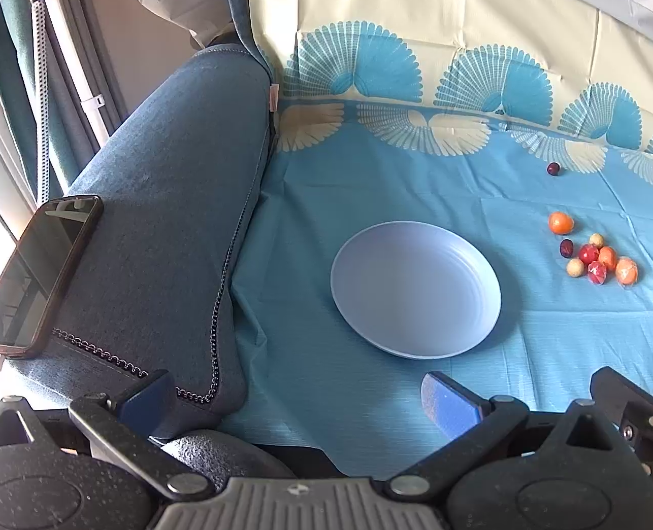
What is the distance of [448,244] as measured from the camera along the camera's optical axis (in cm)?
46.5

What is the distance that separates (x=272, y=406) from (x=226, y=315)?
0.116m

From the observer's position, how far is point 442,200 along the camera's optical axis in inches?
21.86

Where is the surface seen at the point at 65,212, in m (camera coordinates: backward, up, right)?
(-0.281, 0.051, -0.235)

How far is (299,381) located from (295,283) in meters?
0.126

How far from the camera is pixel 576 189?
576 mm

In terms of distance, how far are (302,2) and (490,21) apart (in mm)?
357

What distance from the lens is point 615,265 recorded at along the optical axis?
1.437 feet

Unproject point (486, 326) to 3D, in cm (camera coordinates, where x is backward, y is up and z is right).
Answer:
(-38.2, -6.5, 17.5)

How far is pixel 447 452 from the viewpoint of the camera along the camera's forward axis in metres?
0.070

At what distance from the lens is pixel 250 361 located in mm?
346

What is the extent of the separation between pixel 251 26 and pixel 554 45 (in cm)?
60.8

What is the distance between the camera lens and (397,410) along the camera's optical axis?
34.0cm

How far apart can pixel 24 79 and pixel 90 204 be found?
60.1 centimetres

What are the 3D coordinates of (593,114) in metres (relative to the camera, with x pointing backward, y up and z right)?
(-0.643, 0.342, 0.604)

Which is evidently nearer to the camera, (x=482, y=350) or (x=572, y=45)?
(x=482, y=350)

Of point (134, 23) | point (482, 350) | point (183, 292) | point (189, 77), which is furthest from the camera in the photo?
point (134, 23)

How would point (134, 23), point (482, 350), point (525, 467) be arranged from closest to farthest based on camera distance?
point (525, 467), point (482, 350), point (134, 23)

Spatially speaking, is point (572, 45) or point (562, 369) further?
point (572, 45)

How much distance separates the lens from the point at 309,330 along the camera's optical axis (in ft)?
1.304

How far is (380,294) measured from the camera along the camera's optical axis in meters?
0.428

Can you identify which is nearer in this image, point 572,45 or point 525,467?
point 525,467

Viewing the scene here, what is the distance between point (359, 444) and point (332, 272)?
0.189 metres
